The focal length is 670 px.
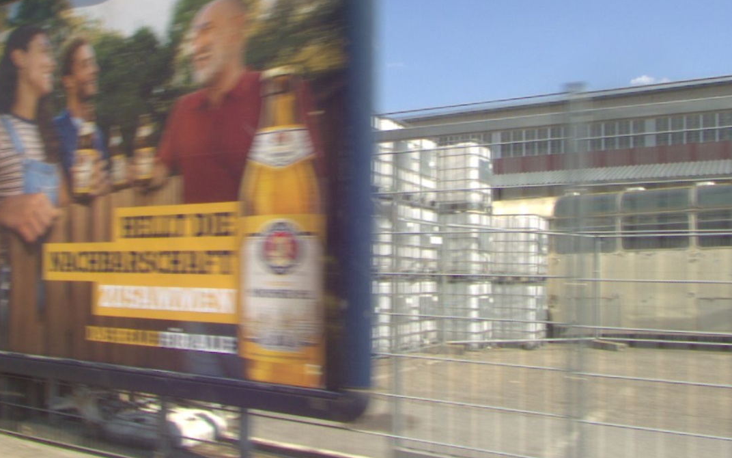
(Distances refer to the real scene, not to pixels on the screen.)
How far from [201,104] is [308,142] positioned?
0.82m

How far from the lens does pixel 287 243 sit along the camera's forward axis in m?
3.70

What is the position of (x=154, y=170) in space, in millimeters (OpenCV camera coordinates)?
(-1348, -356, 4183)

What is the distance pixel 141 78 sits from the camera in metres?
4.26

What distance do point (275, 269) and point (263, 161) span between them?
587 millimetres

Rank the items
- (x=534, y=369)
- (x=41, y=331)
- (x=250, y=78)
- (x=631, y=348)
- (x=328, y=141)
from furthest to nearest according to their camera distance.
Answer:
1. (x=631, y=348)
2. (x=534, y=369)
3. (x=41, y=331)
4. (x=250, y=78)
5. (x=328, y=141)

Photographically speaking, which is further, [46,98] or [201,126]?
[46,98]

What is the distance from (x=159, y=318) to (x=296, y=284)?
3.39ft

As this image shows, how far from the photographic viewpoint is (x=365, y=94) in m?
3.42

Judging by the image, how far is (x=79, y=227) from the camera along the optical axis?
447 centimetres

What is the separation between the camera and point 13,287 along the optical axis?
480 centimetres

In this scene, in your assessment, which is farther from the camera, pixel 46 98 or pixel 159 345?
pixel 46 98

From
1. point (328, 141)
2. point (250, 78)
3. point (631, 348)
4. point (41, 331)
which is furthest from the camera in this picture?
point (631, 348)

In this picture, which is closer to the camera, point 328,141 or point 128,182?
point 328,141

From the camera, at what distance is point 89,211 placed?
4436mm

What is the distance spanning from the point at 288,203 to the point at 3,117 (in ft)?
8.92

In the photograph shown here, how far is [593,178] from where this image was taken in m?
3.09

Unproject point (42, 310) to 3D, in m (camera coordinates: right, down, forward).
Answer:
(-2.30, 0.56, 4.61)

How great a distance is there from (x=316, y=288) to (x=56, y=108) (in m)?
2.45

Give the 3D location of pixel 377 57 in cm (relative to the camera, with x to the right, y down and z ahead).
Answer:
(5, -84, 344)

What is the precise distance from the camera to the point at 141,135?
14.0 ft

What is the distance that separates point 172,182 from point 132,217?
0.42m

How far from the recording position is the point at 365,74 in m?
3.43
